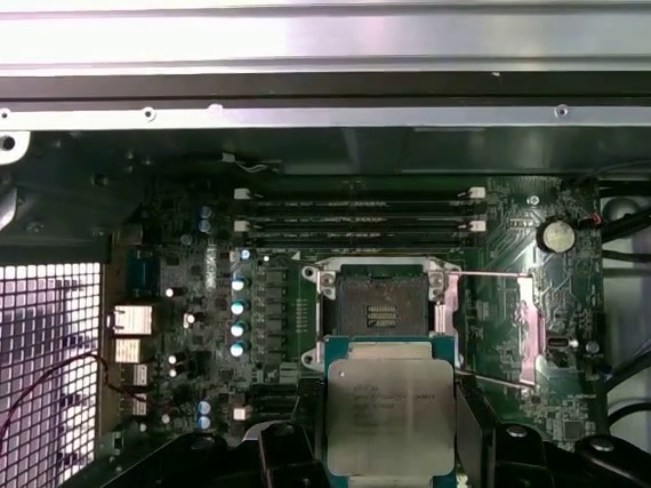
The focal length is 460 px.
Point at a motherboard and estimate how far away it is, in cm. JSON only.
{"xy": [257, 265], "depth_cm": 29.6}
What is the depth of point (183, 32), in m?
0.33
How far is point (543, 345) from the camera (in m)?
0.29
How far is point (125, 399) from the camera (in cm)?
27.7
